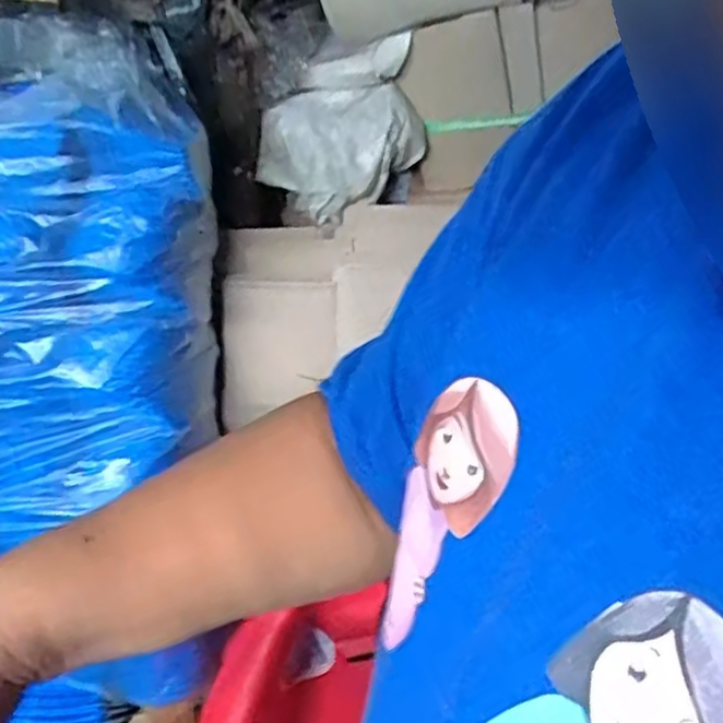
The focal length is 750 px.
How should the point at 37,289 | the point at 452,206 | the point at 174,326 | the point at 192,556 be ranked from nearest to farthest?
the point at 192,556 → the point at 37,289 → the point at 174,326 → the point at 452,206

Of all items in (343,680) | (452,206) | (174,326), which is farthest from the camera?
(452,206)

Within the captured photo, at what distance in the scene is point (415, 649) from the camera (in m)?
0.22

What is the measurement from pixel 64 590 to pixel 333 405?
141mm

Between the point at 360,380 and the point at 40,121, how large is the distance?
0.31 m

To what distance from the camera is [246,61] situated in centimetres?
65.0

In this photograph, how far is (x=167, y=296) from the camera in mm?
568

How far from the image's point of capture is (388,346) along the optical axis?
1.056 ft

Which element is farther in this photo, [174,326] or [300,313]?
[300,313]

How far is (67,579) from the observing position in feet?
0.99

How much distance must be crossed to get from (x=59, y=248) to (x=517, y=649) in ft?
1.47

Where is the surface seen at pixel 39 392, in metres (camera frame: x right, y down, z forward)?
(-0.246, 0.024, 0.569)

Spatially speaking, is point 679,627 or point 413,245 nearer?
point 679,627

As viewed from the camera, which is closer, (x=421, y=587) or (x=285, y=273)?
(x=421, y=587)

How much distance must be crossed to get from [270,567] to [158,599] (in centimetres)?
5.1

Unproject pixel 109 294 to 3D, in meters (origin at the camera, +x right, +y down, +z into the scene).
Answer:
(-0.183, -0.049, 0.542)

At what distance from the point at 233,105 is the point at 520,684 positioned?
0.60m

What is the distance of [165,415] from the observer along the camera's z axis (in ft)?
1.93

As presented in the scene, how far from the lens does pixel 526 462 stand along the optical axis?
0.703ft

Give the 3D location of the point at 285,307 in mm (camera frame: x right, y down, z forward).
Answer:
(-71, -50, 695)

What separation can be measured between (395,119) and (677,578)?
23.51 inches

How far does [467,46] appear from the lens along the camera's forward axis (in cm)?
66.8

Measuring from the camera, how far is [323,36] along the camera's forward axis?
0.69 metres
